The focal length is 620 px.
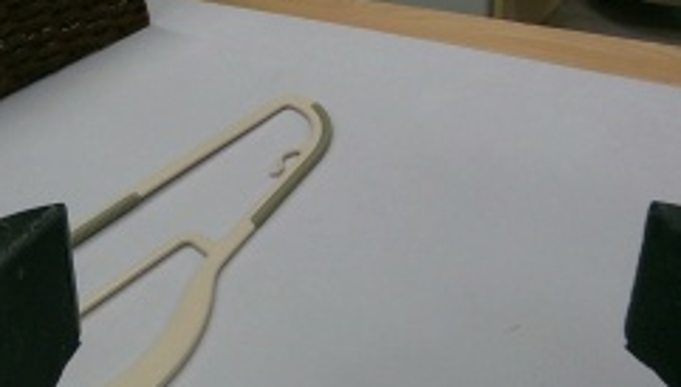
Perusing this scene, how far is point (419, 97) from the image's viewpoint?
0.41m

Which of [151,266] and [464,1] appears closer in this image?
[151,266]

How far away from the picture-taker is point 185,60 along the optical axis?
49.0 centimetres

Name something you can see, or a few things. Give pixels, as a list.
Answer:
- hanger [199, 303]

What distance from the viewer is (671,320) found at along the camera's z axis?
89 mm

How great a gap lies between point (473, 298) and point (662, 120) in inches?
6.88

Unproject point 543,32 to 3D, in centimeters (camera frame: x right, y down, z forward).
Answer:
(16.0, -12.8, 49.8)

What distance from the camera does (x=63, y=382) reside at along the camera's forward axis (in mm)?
252

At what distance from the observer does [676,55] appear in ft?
1.48

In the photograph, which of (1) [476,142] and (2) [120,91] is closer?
(1) [476,142]

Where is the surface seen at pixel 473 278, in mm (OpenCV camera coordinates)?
(58, 38, 279)

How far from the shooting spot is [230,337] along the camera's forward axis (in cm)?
26.4

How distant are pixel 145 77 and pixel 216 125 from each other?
0.11m

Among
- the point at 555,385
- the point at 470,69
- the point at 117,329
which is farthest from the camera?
the point at 470,69

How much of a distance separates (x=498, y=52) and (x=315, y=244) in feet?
0.84

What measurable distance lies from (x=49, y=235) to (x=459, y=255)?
230 mm

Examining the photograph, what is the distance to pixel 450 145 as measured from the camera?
36.0 cm

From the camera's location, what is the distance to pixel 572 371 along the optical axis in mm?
237
